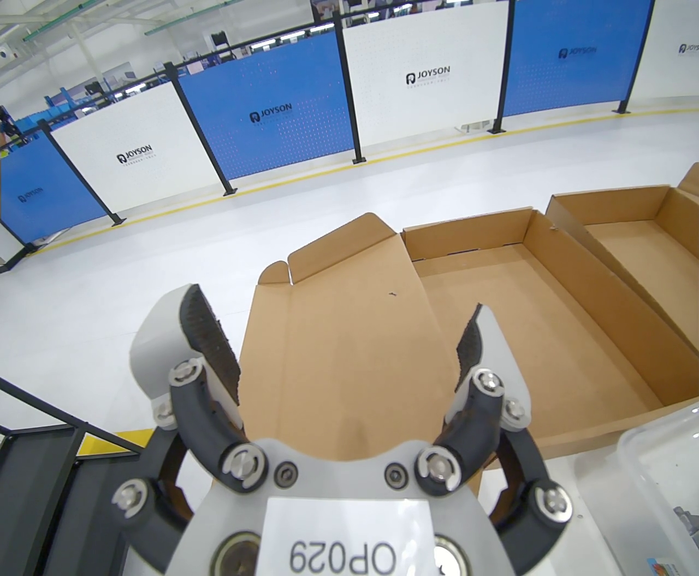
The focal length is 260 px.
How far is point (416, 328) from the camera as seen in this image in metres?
0.281

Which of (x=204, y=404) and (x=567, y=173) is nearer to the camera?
(x=204, y=404)

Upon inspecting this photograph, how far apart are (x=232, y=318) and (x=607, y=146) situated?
3162mm

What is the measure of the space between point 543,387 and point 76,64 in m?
5.427

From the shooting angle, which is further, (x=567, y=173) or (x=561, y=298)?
(x=567, y=173)

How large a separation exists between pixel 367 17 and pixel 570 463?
290.1cm

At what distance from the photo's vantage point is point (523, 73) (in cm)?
224.5

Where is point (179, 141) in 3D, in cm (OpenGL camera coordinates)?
(-148.7, 142.4, -234.4)

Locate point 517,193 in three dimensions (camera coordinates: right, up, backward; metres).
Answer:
(1.206, 0.686, -1.720)

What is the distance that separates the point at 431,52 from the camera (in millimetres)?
2095

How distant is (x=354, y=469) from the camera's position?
0.062 metres

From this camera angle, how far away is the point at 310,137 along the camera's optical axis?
2.471m

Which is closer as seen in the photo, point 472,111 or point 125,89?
point 125,89

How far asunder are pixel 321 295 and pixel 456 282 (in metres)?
0.206

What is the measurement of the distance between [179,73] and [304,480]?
303.8 centimetres

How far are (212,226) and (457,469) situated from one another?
8.111ft

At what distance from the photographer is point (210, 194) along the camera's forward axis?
267.5 cm

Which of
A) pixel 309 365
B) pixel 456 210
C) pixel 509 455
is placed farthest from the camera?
pixel 456 210

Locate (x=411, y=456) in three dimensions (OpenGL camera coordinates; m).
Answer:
(0.018, -0.040, -0.064)

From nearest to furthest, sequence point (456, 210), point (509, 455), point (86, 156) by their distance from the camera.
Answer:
point (509, 455)
point (456, 210)
point (86, 156)

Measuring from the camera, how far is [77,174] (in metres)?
2.384

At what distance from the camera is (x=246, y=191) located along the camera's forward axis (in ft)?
8.407

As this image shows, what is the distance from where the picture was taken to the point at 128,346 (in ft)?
4.508
